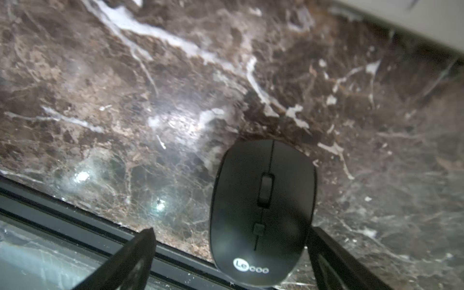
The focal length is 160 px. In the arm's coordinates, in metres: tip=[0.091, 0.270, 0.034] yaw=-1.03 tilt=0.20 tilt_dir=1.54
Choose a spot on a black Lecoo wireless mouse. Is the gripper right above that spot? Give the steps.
Black Lecoo wireless mouse: at (261, 213)
Going straight down, the gripper lands at: (232, 236)
Gap right in the picture: about 0.016 m
Gap up in the picture: about 0.017 m
Picture right, in the arm's axes = (cos(yaw), sin(yaw)) = (cos(-1.03), sin(-1.03)) = (0.515, -0.857)
Picture up, in the arm's axes = (-sin(yaw), cos(yaw)) = (0.857, 0.515)
Move = gap right * picture right + gap up * picture up = 0.016 * (0.515, -0.857) + 0.017 * (0.857, 0.515) = (0.023, -0.005) m
New position = tip + move = (0.091, 0.270) + (0.023, -0.005) = (0.114, 0.265) m
Length of the move = sqrt(0.023^2 + (-0.005)^2) = 0.024 m
Lined up (within 0.02 m)? 0.024 >= 0.02, so no
